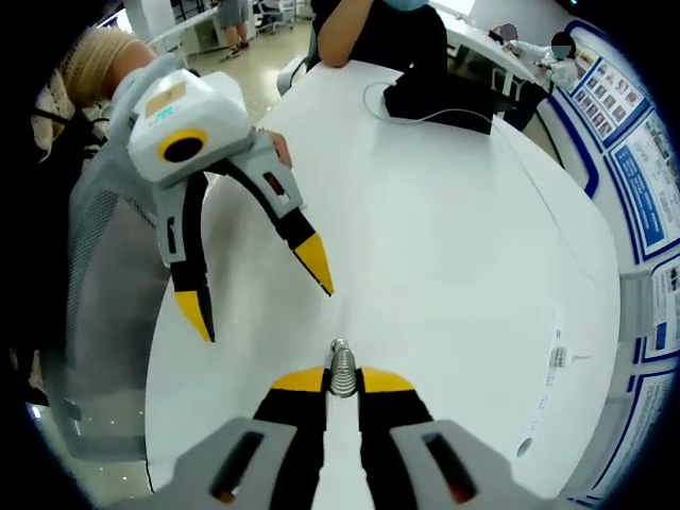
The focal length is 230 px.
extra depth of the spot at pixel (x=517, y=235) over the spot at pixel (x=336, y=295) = 4.6 cm
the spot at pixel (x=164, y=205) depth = 11.8 cm
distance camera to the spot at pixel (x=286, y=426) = 5.3 cm
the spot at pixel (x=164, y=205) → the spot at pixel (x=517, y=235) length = 43.2 cm
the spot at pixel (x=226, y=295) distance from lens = 21.6 cm
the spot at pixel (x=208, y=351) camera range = 19.8 cm
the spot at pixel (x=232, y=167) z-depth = 13.1 cm
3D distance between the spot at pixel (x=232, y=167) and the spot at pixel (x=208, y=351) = 18.9 cm
